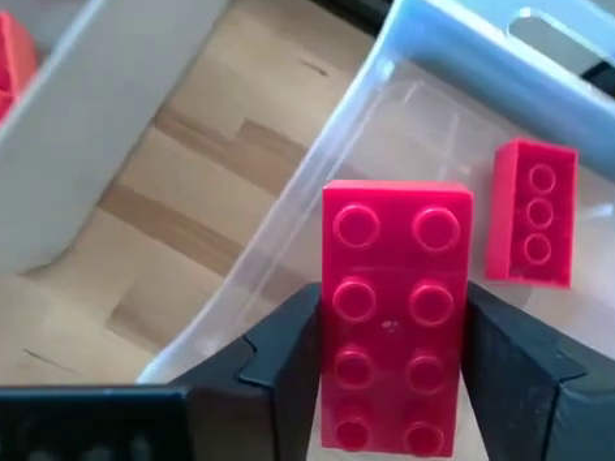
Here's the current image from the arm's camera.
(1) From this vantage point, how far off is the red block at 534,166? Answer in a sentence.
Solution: The red block at 534,166 sits 7.6 in from the camera.
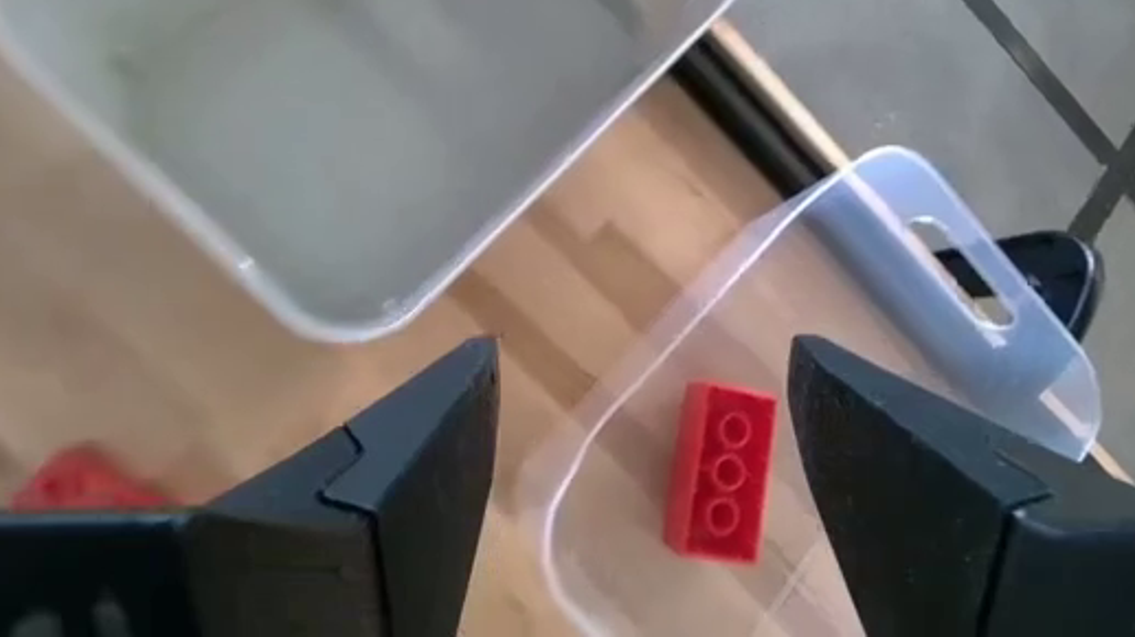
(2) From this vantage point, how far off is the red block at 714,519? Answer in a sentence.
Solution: The red block at 714,519 sits 10.7 in from the camera.
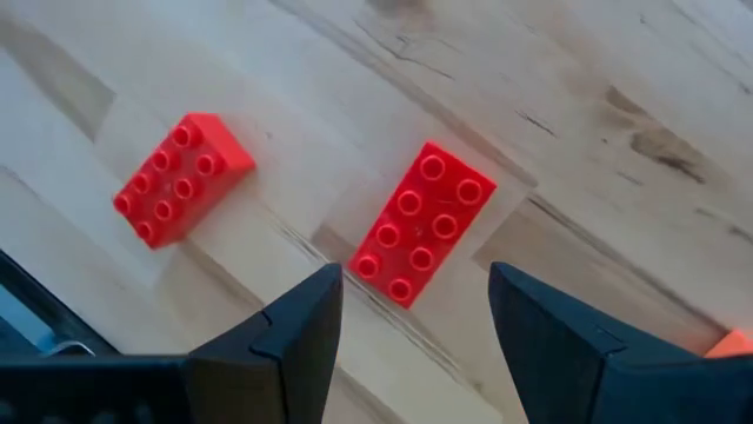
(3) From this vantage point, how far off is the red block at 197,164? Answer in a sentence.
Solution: The red block at 197,164 sits 6.5 in from the camera.
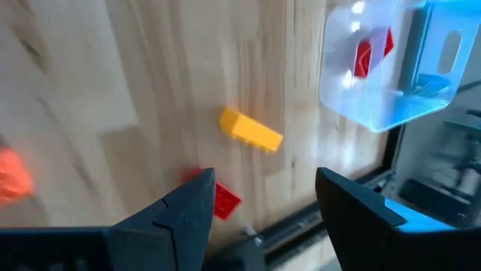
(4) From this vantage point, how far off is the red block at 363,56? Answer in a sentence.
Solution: The red block at 363,56 sits 13.0 in from the camera.
